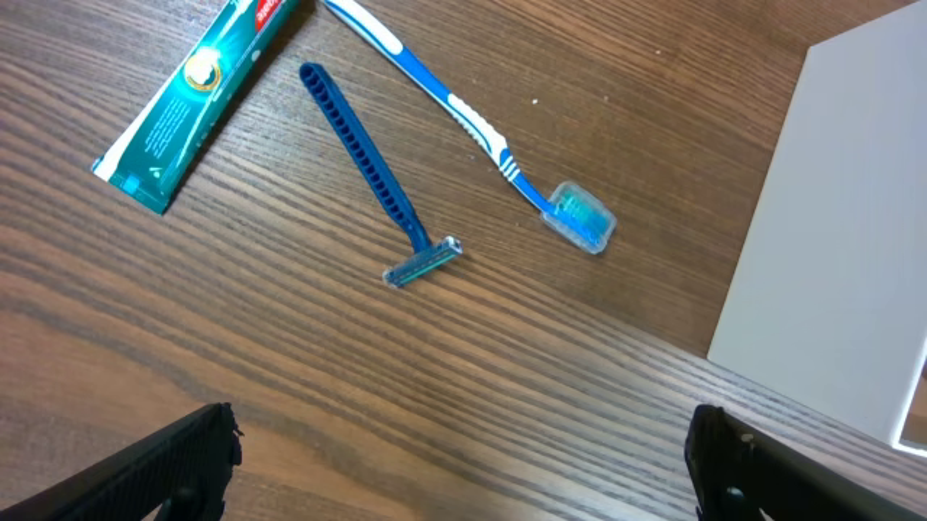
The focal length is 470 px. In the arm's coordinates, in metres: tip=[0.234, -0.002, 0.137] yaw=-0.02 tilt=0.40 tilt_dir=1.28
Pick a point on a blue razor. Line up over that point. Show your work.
Blue razor: at (432, 253)
Where the gripper would land: (429, 305)
Error right in the image ≈ 0.000 m
Error up in the image ≈ 0.027 m
Image right, in the arm's axes = (cos(yaw), sin(yaw)) = (cos(-0.02), sin(-0.02)) = (1.000, -0.020)
Image up, in the arm's axes = (-sin(yaw), cos(yaw)) = (0.020, 1.000)
Move = error right · image right + error up · image up = 0.000 · (1.000, -0.020) + 0.027 · (0.020, 1.000) = (0.001, 0.027) m
New position = tip + move = (0.234, -0.002) + (0.001, 0.027) = (0.235, 0.025) m
Distance to move = √(0.001² + 0.027²) = 0.027 m
Lined up before moving (within 0.02 m)? 0.027 ≥ 0.02, so no
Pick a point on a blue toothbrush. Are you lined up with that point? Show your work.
Blue toothbrush: at (577, 216)
Where the gripper would land: (429, 305)
Error right in the image ≈ 0.074 m
Error up in the image ≈ 0.046 m
Image right, in the arm's axes = (cos(yaw), sin(yaw)) = (cos(-0.02), sin(-0.02)) = (1.000, -0.020)
Image up, in the arm's axes = (-sin(yaw), cos(yaw)) = (0.020, 1.000)
Move = error right · image right + error up · image up = 0.074 · (1.000, -0.020) + 0.046 · (0.020, 1.000) = (0.075, 0.045) m
New position = tip + move = (0.234, -0.002) + (0.075, 0.045) = (0.309, 0.043) m
Distance to move = √(0.075² + 0.045²) = 0.087 m
Lined up (within 0.02 m)? 0.087 ≥ 0.02, so no
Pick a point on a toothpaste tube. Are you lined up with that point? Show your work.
Toothpaste tube: at (142, 165)
Where the gripper would land: (429, 305)
Error right in the image ≈ -0.132 m
Error up in the image ≈ 0.067 m
Image right, in the arm's axes = (cos(yaw), sin(yaw)) = (cos(-0.02), sin(-0.02)) = (1.000, -0.020)
Image up, in the arm's axes = (-sin(yaw), cos(yaw)) = (0.020, 1.000)
Move = error right · image right + error up · image up = -0.132 · (1.000, -0.020) + 0.067 · (0.020, 1.000) = (-0.131, 0.070) m
New position = tip + move = (0.234, -0.002) + (-0.131, 0.070) = (0.103, 0.068) m
Distance to move = √((-0.131)² + 0.070²) = 0.149 m
Lined up (within 0.02 m)? 0.149 ≥ 0.02, so no
